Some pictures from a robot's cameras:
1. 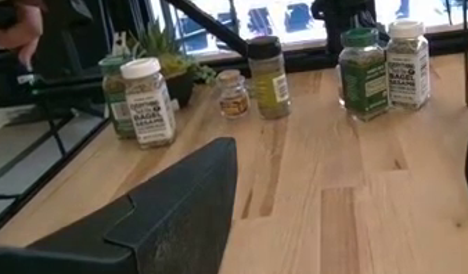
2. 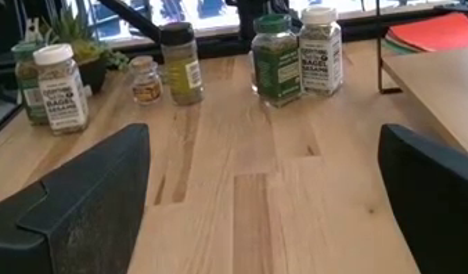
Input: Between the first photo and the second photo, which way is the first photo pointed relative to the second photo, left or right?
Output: Left.
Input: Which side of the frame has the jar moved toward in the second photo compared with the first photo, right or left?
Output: Left.
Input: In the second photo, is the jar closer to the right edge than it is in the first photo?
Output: No.
